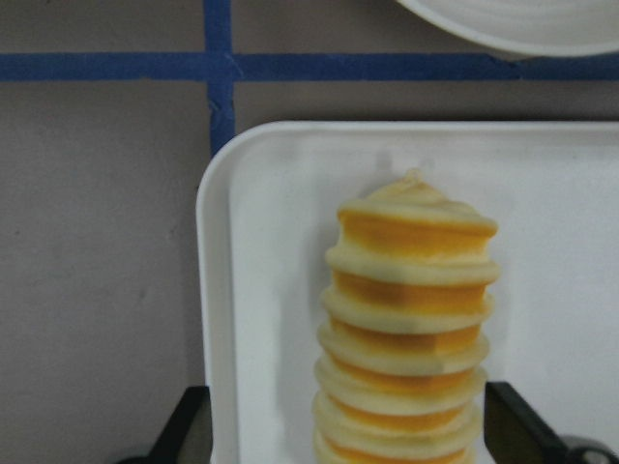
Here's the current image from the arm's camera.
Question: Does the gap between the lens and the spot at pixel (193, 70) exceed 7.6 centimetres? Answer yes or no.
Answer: Yes

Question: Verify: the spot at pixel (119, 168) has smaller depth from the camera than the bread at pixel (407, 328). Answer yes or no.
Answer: No

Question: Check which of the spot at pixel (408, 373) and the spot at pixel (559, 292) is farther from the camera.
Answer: The spot at pixel (559, 292)

